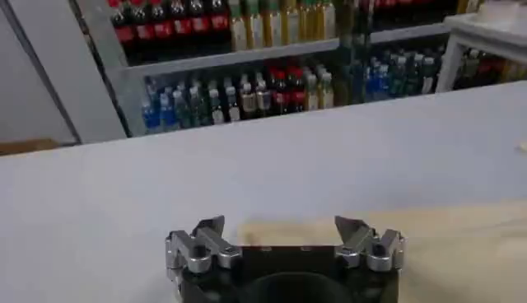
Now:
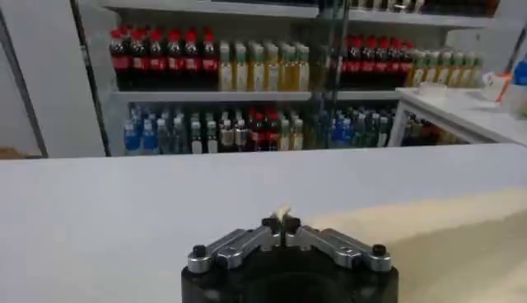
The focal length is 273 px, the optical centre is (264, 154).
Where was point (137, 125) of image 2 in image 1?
[154, 101]
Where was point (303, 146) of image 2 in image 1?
[334, 103]
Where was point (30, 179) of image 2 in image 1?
[15, 178]
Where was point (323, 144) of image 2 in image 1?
[357, 98]
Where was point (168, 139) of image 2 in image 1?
[187, 112]
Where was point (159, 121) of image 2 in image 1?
[175, 94]
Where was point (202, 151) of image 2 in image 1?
[224, 120]
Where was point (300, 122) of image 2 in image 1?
[329, 76]
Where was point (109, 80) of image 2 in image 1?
[117, 56]
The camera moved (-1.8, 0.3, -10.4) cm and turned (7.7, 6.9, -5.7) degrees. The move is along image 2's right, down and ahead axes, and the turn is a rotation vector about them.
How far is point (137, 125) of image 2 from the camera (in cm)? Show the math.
Match in image 1: (154, 101)
Lens distortion: small
Corrected for the turn = (154, 101) rotated by (-7.7, -6.9, 5.7) degrees = (121, 124)
Shift in x = 121 − 137 = -16 px
Pixels from centre = 121 − 264 = -143 px
Depth = (focal length × move right − pixels from centre × move ahead) / shift = (273 × (-1.8) − (-143) × (-10.4)) / (-16) = (-491.4 − 1487.2) / (-16) = -1978.6 / (-16) = 123.7 cm
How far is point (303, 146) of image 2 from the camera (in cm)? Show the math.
Match in image 1: (334, 103)
Lens distortion: small
Corrected for the turn = (334, 103) rotated by (-7.7, -6.9, 5.7) degrees = (302, 146)
Shift in x = 302 − 303 = -1 px, too small to triangulate
Depth by eye ≈ 143.4 cm
